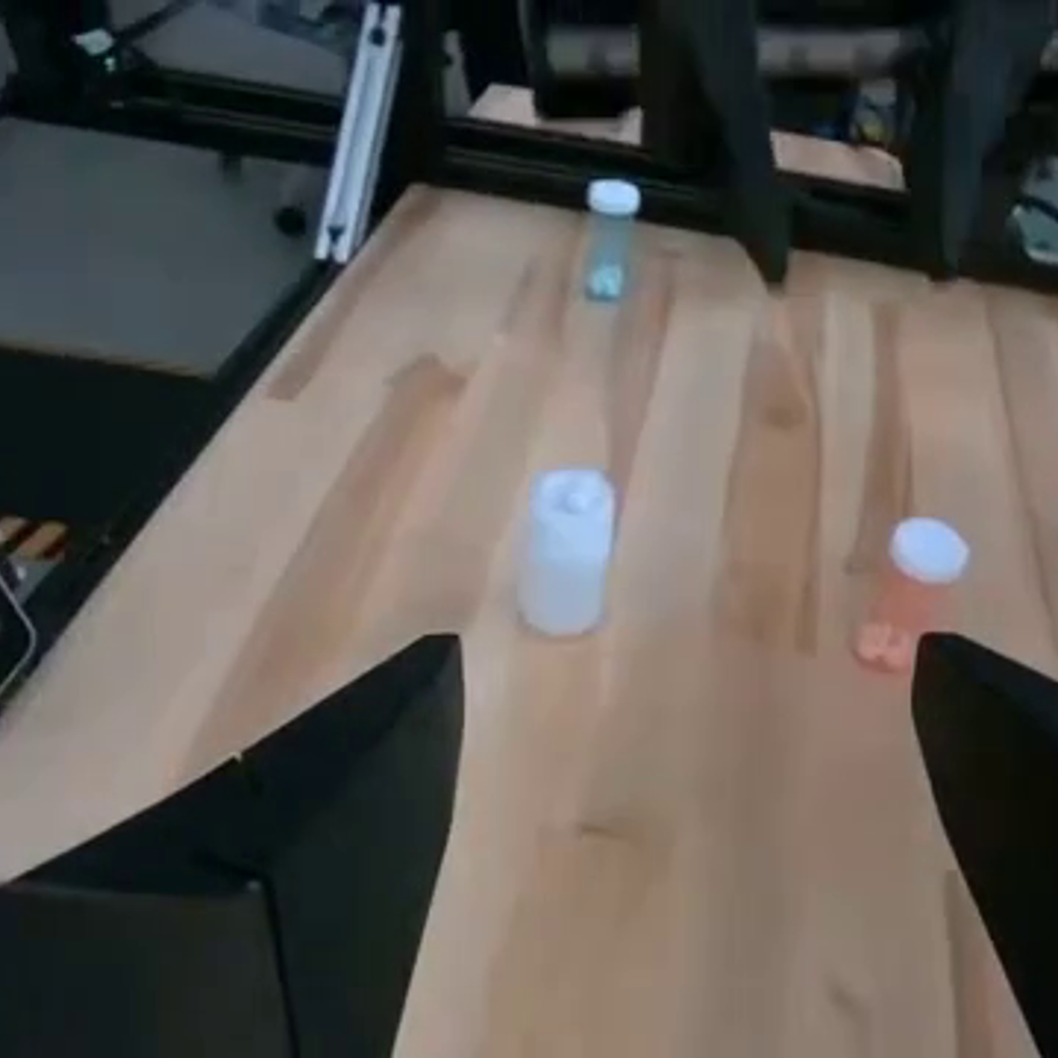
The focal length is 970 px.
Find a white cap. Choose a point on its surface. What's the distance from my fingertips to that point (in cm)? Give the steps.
Where the fingertips would meet: at (717, 689), depth ≈ 10.9 cm
White cap: at (927, 545), depth ≈ 33.3 cm
Ahead = object depth - fingertip depth = 33.3 - 10.9 = 22.4 cm
Right of the fingertips ≈ 9.4 cm
Down from the fingertips ≈ -1.2 cm
Distance = √(ahead² + right² + down²) = √(22.4² + 9.4² + (-1.2)²) = 24.3 cm
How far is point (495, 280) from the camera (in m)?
0.545
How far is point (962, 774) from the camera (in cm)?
9.5
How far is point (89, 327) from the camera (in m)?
1.882
